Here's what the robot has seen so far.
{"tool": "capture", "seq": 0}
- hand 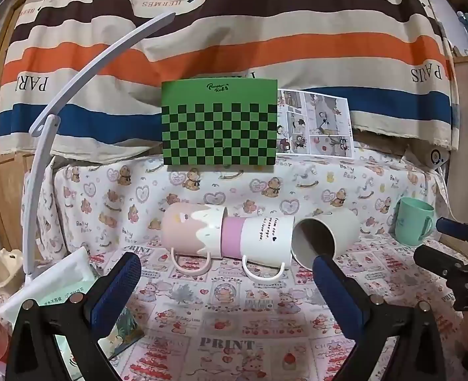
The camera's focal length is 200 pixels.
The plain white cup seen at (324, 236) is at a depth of 12.7 in.
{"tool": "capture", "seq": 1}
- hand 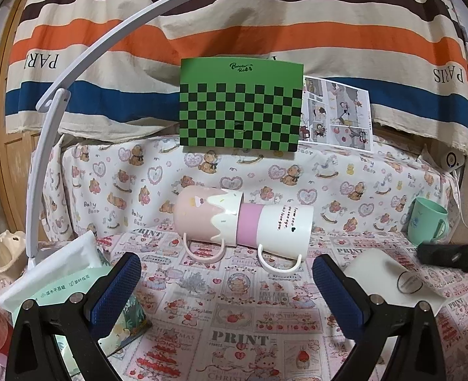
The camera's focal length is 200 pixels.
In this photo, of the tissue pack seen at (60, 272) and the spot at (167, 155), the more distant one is the spot at (167, 155).
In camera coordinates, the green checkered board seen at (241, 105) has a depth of 10.1 in.
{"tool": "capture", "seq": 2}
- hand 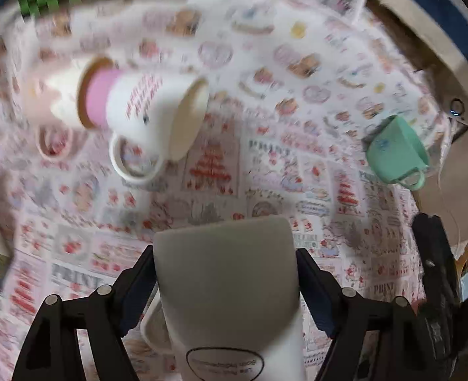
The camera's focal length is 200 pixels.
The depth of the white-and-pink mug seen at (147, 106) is 5.0 in.
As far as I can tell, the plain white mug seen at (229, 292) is 3.2 in from the camera.
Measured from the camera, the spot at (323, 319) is 2.7 in away.
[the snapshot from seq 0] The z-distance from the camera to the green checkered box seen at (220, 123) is 11.0 in.
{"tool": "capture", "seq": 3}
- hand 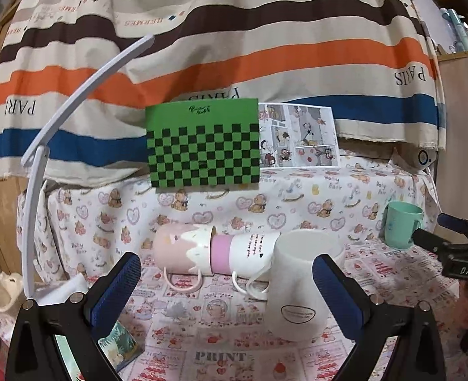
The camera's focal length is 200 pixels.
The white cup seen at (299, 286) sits 6.3 in from the camera.
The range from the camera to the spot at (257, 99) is 10.9 in.
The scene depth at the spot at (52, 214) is 12.0 in.
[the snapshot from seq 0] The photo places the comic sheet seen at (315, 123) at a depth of 16.0 in.
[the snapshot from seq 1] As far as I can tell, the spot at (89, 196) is 13.3 in from the camera.
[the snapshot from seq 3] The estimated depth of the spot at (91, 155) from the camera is 12.5 in.
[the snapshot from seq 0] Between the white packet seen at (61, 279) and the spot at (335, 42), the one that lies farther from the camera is the spot at (335, 42).
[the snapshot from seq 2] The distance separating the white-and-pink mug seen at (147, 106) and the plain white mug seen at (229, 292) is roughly 5.1 in.
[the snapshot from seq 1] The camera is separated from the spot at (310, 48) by 13.3 in.
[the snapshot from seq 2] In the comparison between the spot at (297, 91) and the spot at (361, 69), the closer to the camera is the spot at (361, 69).
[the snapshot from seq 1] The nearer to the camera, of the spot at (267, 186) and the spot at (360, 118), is the spot at (267, 186).
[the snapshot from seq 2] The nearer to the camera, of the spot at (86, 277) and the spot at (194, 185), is the spot at (86, 277).
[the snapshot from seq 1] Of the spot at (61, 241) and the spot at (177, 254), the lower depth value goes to the spot at (177, 254).
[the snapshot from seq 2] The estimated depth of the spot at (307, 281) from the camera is 3.5 in.
